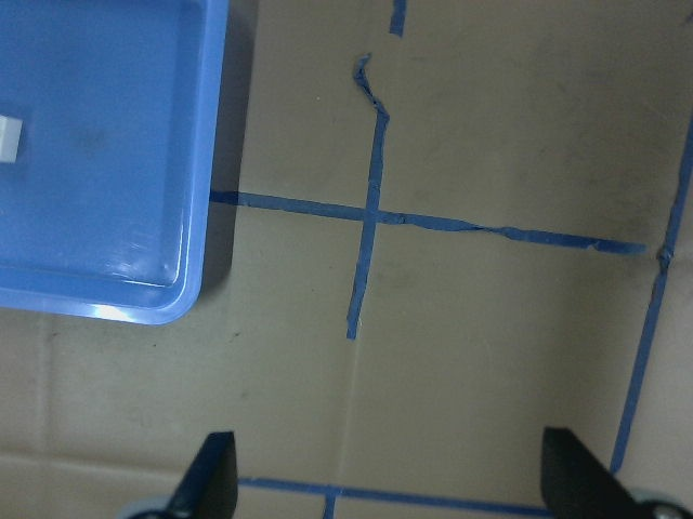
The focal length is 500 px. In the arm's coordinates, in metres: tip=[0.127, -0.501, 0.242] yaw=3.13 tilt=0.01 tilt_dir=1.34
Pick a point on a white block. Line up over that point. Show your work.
White block: pixel (11, 127)
Spot straight below the gripper: (365, 301)
Offset right in the image ≈ -0.260 m
Offset up in the image ≈ 0.140 m
Image right, in the arm's axes = (cos(yaw), sin(yaw)) = (cos(3.13), sin(3.13)) = (-1.000, 0.012)
Image up, in the arm's axes = (-sin(yaw), cos(yaw)) = (-0.012, -1.000)
Move = offset right × image right + offset up × image up = -0.260 × (-1.000, 0.012) + 0.140 × (-0.012, -1.000) = (0.258, -0.143) m
Target = tip + move = (0.127, -0.501) + (0.258, -0.143) = (0.385, -0.644) m
Distance to move = √(0.258² + (-0.143)²) = 0.295 m
Already lined up (within 0.02 m)? 0.295 ≥ 0.02, so no
